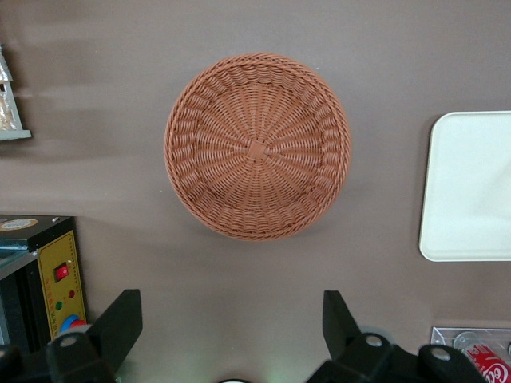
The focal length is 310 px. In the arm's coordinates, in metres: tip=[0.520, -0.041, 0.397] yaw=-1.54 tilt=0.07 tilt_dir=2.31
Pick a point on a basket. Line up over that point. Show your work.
Basket: at (257, 146)
Where the gripper would land: (260, 179)
Offset right in the picture ~ -0.004 m
Offset up in the picture ~ 0.057 m
Picture right, in the arm's axes = (cos(yaw), sin(yaw)) = (cos(-1.54), sin(-1.54)) = (0.031, -1.000)
Picture up, in the arm's axes = (-sin(yaw), cos(yaw)) = (1.000, 0.031)
Move = offset right * picture right + offset up * picture up = -0.004 * (0.031, -1.000) + 0.057 * (1.000, 0.031) = (0.057, 0.006) m
Target = tip + move = (0.520, -0.041) + (0.057, 0.006) = (0.577, -0.035) m
Distance to move = sqrt(0.057**2 + 0.006**2) = 0.057 m
Lined up before moving (within 0.02 m)? 0.057 >= 0.02, so no
